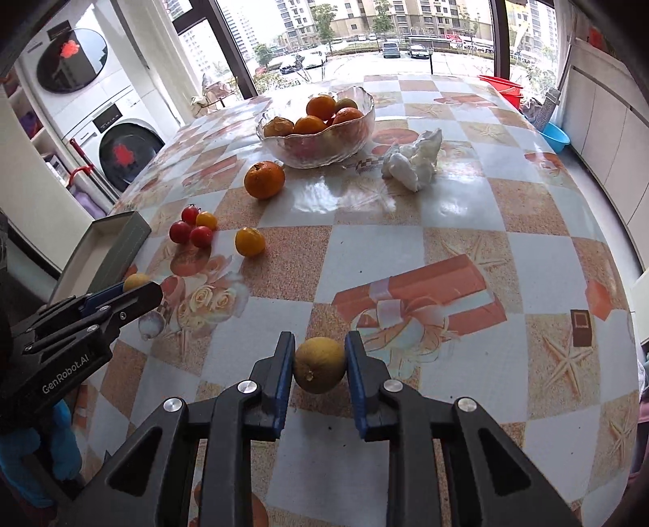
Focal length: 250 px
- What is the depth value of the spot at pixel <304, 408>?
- ~119 mm
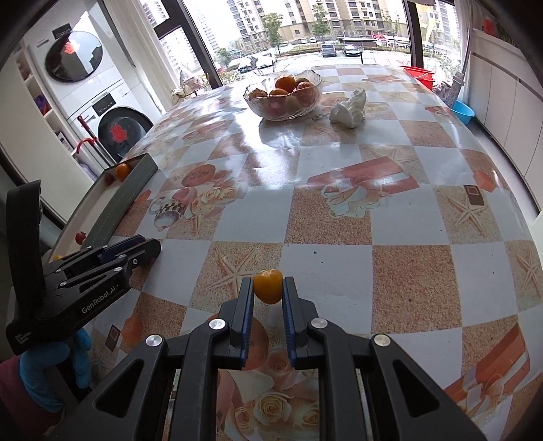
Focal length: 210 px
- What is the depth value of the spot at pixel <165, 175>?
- ~290 mm
